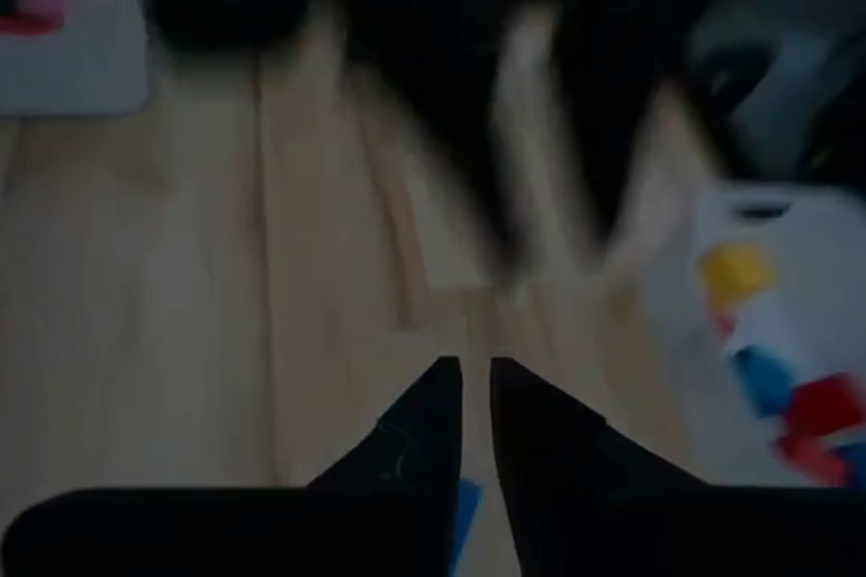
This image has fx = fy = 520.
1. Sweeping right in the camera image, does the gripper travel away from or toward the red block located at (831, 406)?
Toward
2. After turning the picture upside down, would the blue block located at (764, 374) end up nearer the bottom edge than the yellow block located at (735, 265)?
No
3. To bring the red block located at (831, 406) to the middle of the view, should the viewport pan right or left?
Right
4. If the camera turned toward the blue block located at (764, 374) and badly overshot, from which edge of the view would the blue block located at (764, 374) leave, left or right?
Left
